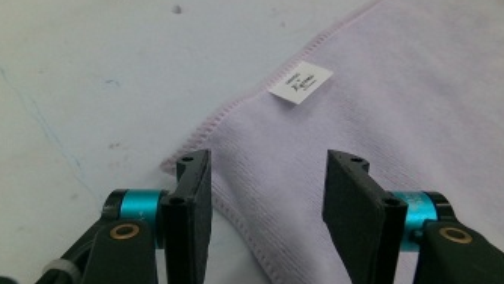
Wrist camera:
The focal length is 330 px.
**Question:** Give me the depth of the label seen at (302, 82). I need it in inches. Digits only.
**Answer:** 6.5

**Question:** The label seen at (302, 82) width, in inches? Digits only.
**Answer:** 0.6

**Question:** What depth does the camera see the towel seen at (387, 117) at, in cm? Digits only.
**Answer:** 15.8

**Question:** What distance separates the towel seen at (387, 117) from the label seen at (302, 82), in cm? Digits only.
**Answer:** 4.4

